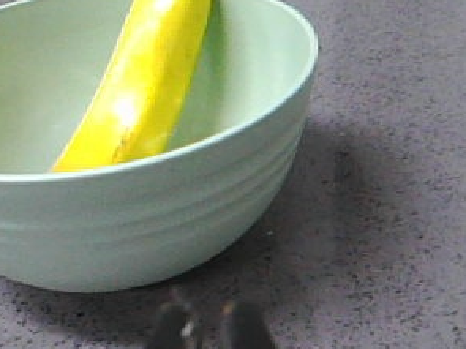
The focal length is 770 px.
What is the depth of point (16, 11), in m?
0.42
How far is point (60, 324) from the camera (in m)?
0.34
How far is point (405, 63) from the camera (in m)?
0.52
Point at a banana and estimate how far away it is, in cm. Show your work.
Location: (133, 114)
Edges: (114, 52), (188, 88)
Size in pixels = √((188 − 114)² + (88 − 52)²) = 82 px
True size ≈ 4.2 cm
Depth = focal length × true size ÷ size in pixels = 770 × 4.2 ÷ 82 = 39.4 cm
